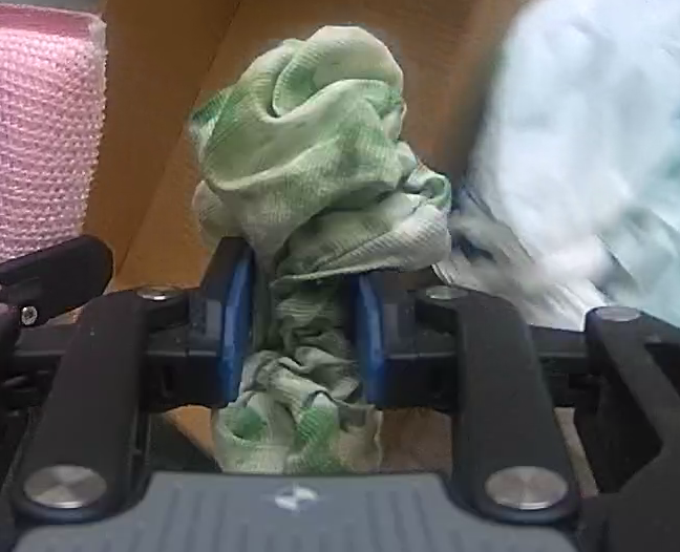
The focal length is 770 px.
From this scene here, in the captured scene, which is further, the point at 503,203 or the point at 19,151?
the point at 503,203

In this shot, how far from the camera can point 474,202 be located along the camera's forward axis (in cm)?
36.3

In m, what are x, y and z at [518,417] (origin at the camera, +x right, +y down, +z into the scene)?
(0.017, 0.014, 0.075)

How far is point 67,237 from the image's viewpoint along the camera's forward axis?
212 millimetres

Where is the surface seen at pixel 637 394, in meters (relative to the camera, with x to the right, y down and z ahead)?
(0.030, 0.013, 0.077)

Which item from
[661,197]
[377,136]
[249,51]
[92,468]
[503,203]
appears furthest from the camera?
[249,51]

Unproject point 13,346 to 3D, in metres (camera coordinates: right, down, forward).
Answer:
(-0.039, 0.010, 0.091)

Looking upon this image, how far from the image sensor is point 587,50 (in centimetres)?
31.8

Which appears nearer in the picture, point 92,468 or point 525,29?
point 92,468

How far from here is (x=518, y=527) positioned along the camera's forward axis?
0.060 meters

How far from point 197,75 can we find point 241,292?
20.30 inches

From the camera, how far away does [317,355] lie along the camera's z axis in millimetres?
130

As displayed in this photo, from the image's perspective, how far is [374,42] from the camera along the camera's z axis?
130 mm

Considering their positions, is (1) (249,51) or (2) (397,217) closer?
(2) (397,217)

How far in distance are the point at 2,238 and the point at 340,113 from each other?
0.396ft

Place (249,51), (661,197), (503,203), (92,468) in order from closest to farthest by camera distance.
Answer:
(92,468)
(661,197)
(503,203)
(249,51)

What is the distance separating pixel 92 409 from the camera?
0.239 ft

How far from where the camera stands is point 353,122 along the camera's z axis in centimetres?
12.4

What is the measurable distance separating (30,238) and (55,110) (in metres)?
0.036

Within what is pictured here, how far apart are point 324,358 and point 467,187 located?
0.258 m

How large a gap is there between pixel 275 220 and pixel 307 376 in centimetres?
2.7

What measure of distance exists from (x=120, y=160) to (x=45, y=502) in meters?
0.551

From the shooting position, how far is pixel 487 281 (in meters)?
0.359
